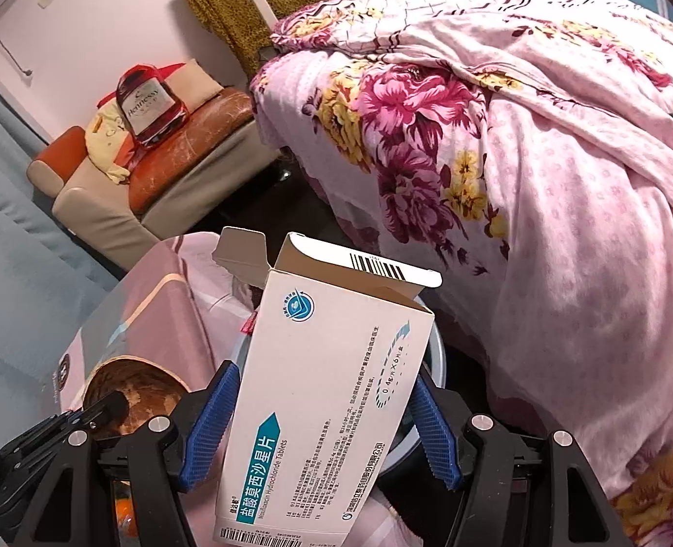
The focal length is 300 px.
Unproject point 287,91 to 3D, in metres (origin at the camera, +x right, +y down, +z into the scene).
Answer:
(-0.077, -0.306, 0.433)

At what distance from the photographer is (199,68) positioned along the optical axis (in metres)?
1.168

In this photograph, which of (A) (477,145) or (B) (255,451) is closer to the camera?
(B) (255,451)

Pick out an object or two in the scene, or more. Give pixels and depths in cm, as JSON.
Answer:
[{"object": "bin", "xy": [435, 360], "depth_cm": 24.2}]

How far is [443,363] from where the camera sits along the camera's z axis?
0.238 m

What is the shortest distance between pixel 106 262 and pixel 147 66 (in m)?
1.001

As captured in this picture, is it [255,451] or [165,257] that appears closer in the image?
[255,451]

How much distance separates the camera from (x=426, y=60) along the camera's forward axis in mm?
257

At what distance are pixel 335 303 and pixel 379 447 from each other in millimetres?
57

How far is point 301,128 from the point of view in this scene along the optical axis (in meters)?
0.432

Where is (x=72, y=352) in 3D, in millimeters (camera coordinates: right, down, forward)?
(-533, 153, 415)

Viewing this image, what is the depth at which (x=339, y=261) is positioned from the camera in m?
0.096

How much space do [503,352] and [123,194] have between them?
1.428m

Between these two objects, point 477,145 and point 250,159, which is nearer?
point 477,145

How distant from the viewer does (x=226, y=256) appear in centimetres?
10.9

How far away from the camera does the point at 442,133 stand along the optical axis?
22.0 cm

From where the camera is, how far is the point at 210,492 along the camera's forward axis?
19.3 centimetres

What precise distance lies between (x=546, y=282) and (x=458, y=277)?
12.4 cm
